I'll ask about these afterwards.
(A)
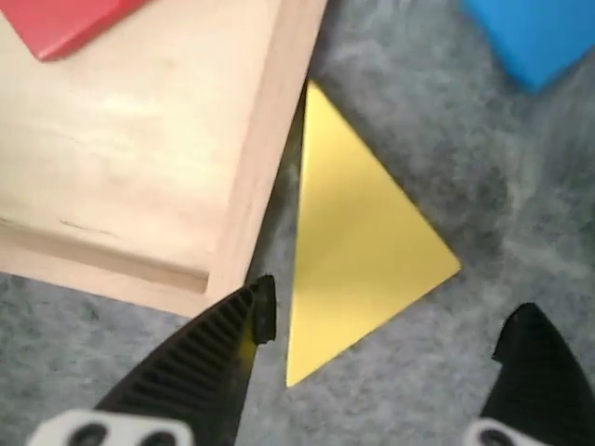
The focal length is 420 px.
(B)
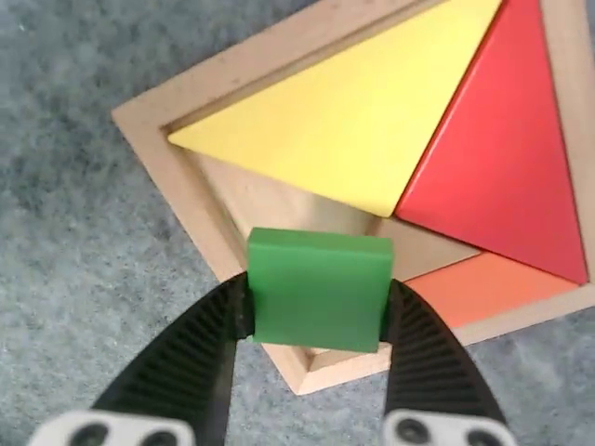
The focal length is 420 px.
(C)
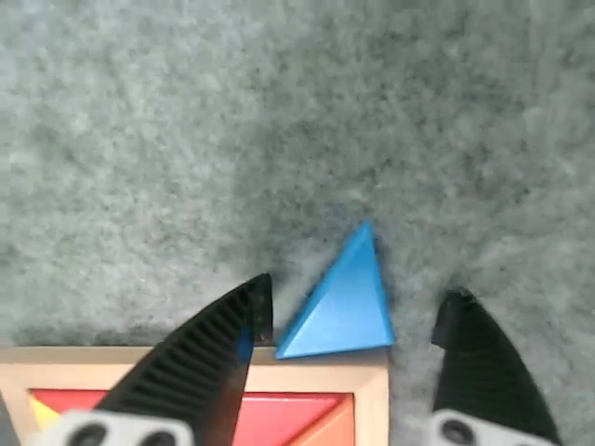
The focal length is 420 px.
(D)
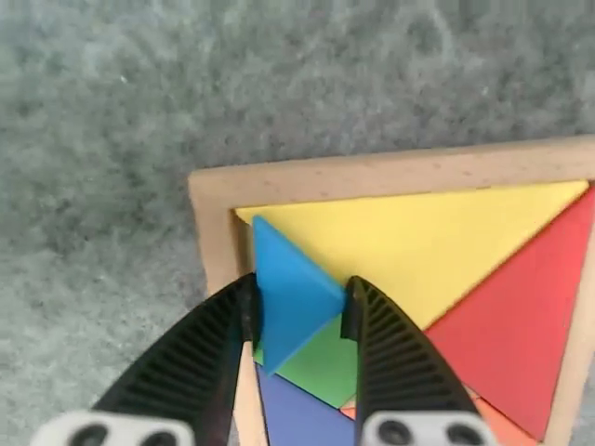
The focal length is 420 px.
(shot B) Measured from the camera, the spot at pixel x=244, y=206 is 5.4 inches away.
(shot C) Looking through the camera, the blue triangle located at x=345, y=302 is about 4.5 inches away.
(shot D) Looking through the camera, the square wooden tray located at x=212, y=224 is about 4.7 inches away.
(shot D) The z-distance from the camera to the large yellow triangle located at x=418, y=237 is 4.7 inches.
